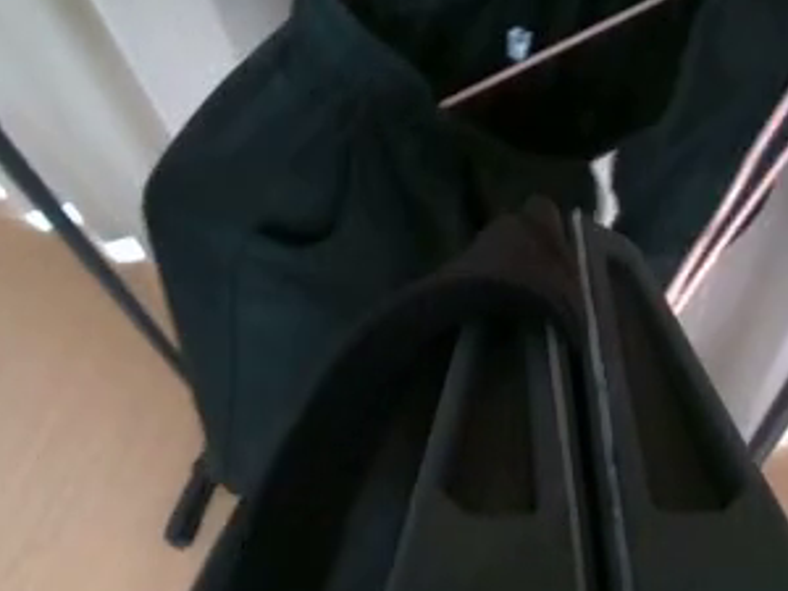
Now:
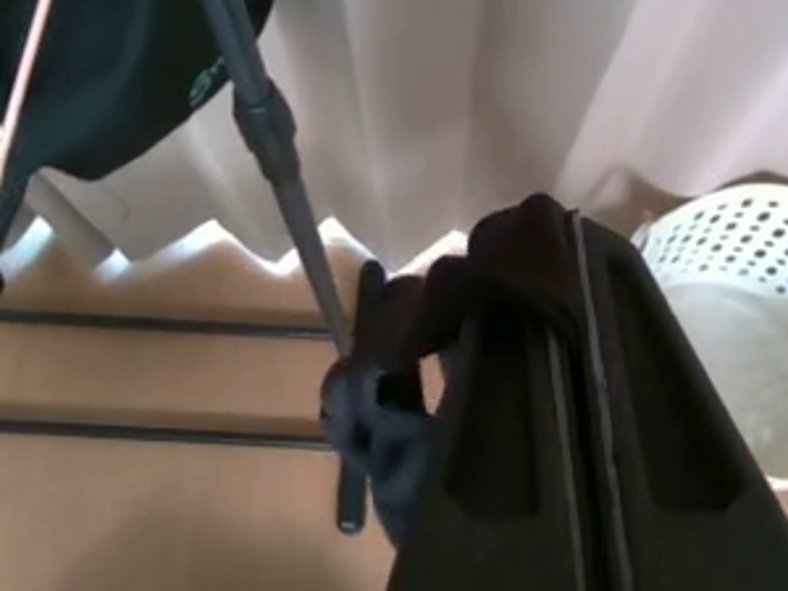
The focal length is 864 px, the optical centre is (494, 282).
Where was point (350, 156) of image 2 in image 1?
[755, 338]
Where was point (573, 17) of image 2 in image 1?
out of view
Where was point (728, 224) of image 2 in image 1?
out of view
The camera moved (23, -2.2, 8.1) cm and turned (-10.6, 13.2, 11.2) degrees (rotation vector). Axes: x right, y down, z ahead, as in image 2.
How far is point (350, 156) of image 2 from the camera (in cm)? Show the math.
Match in image 1: (755, 338)
Lens distortion: small
Without the rotation = (755, 338) rotated by (10.6, -13.2, -11.2) degrees = (541, 148)
Disparity in x = 541 - 350 = 191 px
Pixels from centre = 541 - 494 = 47 px
Depth = (focal length * move right - pixels from centre * move ahead) / disparity = (864 * 23 - 47 * 8.1) / 191 = (19872 - 380.7) / 191 = 19491.3 / 191 = 102.0 cm
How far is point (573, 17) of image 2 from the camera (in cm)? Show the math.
Match in image 1: out of view, so can't triangulate
Estimated depth ~ 75.3 cm
